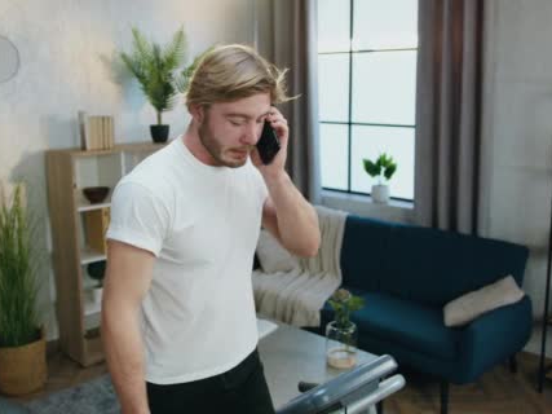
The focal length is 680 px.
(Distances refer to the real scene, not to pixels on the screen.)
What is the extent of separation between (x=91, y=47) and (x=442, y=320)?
2603mm

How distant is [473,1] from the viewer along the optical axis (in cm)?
376

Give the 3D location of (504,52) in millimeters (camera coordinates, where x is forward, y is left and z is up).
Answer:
(3831, -1259, 852)

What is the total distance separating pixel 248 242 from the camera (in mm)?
1557

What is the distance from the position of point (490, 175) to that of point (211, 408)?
9.37ft

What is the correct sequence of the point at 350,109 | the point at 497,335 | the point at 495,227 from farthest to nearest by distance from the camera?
the point at 350,109 → the point at 495,227 → the point at 497,335

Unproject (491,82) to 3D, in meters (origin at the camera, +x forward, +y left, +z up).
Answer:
(3.81, -1.18, 0.69)

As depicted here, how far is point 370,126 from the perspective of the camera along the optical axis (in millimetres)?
4684

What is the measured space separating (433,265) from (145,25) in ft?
7.79

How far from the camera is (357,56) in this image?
4710mm

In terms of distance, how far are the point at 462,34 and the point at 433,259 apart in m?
1.28

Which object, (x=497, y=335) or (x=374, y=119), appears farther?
(x=374, y=119)

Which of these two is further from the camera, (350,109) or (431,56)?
(350,109)

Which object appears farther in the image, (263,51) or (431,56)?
(263,51)

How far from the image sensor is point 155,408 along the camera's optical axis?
57.6 inches

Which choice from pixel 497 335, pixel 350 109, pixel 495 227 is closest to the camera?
pixel 497 335

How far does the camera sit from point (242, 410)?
1.55 metres

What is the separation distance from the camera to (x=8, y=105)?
3.81 m

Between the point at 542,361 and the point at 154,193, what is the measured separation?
2.83 meters

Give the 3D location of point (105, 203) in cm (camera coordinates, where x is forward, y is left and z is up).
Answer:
(400, 102, 2)

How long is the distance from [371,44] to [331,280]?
161 cm

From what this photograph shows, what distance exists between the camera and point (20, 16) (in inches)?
149

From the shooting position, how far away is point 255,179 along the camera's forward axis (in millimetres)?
1643
